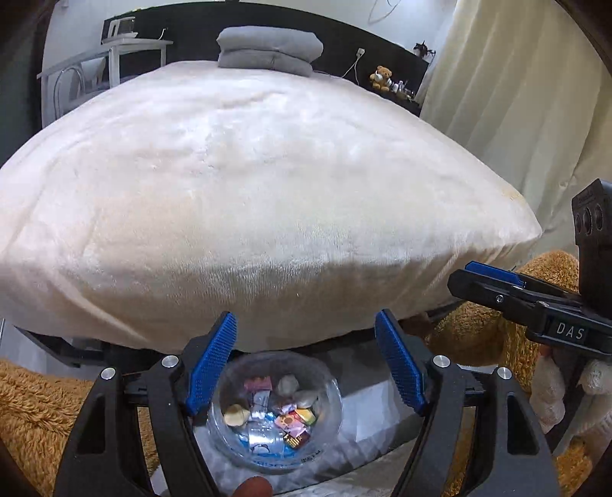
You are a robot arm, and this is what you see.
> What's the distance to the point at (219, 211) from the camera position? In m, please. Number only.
0.186
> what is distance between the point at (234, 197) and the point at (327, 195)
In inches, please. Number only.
3.7
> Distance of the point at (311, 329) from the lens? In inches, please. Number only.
10.8
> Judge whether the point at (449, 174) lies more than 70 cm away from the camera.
No.
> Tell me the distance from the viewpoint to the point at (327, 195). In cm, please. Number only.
23.7
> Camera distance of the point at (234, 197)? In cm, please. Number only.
19.9
